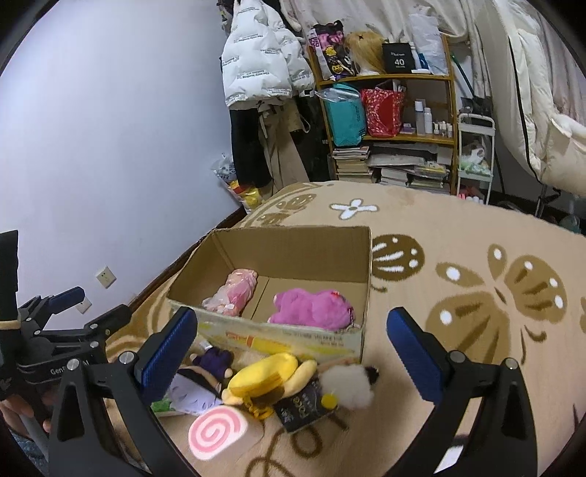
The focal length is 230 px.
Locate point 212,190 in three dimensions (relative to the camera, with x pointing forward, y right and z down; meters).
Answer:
(1.283, -0.481, -0.317)

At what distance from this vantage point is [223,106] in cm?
116.6

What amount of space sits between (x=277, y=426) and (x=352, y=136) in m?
1.165

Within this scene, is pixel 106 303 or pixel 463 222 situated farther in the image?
pixel 106 303

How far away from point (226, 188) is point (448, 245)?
50.64 inches

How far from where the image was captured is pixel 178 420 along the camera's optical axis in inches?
8.17

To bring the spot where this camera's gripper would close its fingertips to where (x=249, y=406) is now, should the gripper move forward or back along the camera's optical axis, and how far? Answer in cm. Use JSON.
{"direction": "forward", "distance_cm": 5.4}

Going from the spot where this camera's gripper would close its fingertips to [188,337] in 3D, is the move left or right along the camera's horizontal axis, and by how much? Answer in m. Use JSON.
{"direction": "left", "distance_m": 0.048}

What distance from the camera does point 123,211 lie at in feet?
2.903

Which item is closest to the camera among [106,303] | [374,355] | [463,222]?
[374,355]

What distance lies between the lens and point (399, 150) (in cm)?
103.4

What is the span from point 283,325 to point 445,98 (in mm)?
1361

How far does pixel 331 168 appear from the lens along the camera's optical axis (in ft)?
4.081

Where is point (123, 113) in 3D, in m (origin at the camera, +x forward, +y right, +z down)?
(0.735, -0.824, -0.638)

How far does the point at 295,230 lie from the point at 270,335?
5.68 inches

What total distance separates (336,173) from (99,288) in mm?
1429

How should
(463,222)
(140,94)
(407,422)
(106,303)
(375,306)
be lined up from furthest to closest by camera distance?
(106,303)
(140,94)
(463,222)
(375,306)
(407,422)

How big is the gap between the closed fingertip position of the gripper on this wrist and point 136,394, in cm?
9.8

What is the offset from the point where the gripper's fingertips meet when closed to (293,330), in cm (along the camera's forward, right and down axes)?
(6.3, 0.0, 4.1)

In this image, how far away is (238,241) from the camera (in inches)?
13.77

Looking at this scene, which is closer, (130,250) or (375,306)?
(375,306)

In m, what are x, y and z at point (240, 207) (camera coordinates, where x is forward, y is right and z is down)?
(1.492, -0.351, -0.247)

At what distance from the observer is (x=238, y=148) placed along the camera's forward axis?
3.589 ft

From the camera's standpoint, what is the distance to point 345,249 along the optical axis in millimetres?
300

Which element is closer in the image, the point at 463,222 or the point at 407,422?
the point at 407,422

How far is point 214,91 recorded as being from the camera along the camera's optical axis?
42.73 inches

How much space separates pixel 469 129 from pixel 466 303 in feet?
2.989
